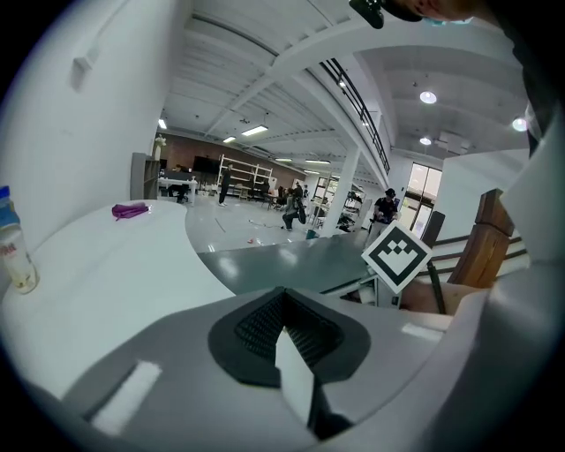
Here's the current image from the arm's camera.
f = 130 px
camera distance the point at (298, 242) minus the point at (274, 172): -268 centimetres
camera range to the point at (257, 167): 520 centimetres
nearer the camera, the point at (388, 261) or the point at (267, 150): the point at (388, 261)
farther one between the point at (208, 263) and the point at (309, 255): the point at (309, 255)
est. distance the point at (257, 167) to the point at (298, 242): 390 centimetres
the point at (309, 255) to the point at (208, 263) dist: 162 centimetres
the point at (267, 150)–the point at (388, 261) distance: 610 centimetres
